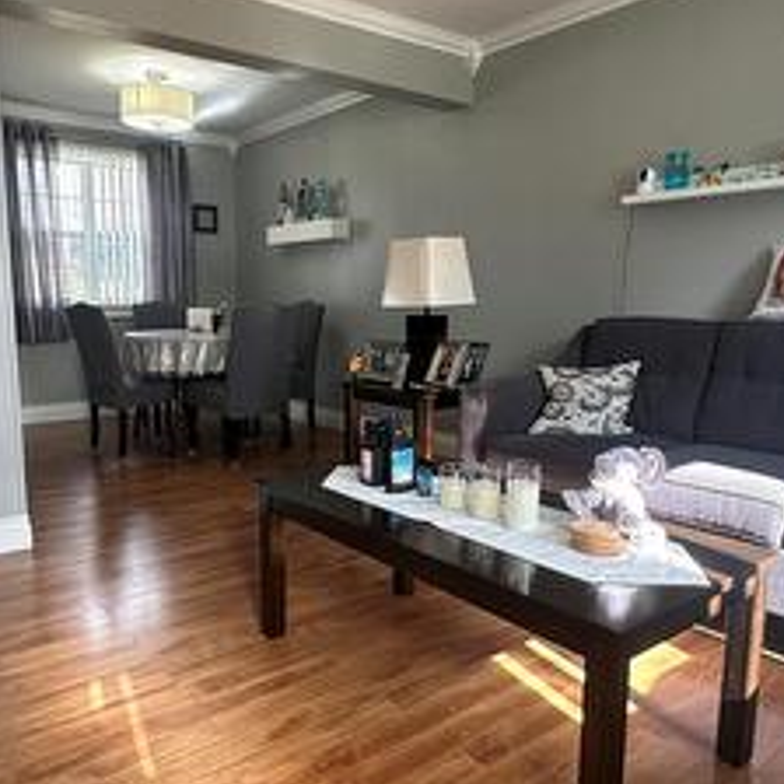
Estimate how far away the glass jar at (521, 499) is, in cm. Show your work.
Opposite edges: (521, 460), (519, 530)
True size: about 16.5 cm
Size in the image = sqrt((521 - 519)^2 + (530 - 460)^2) = 70 px
Focal length: about 700 px
Distance from the camera = focal length * true size / size in the image = 700 * 16.5 / 70 = 165.0 cm
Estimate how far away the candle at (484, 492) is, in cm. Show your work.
Opposite edges: (483, 469), (483, 520)
True size: about 12.4 cm
Size in the image = 520 - 469 = 51 px
Distance from the camera = focal length * true size / size in the image = 700 * 12.4 / 51 = 170.2 cm
